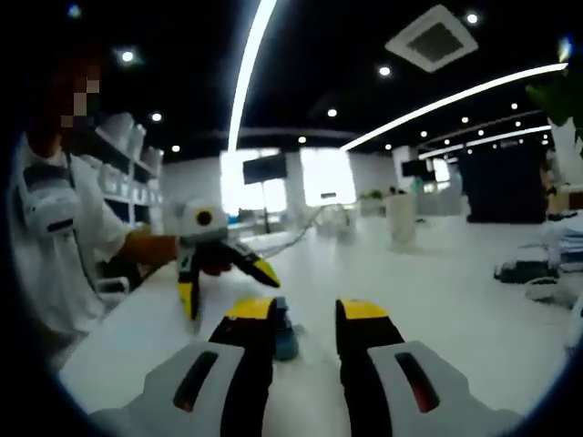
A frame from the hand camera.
Say the depth of pixel (292,237). Use centimetres.
Answer:
about 90 cm
Give an estimate of the distance between pixel (197,232) and pixel (220,278). Use centimetres.
Answer:
about 18 cm
quick q: pixel (453,236) under 80 cm from the cam?
Answer:
yep
So is pixel (382,169) further from the camera than 300 cm, would you say?
Answer:
yep
Which sits in front relative to the camera, pixel (439,333) or pixel (363,221)?
Answer:
pixel (439,333)
I want to know how far pixel (197,232) is from the camera. Use centimetres.
Answer:
about 25 cm
What distance separates pixel (220,278) from the camera? Use centimetres.
Answer:
about 38 cm
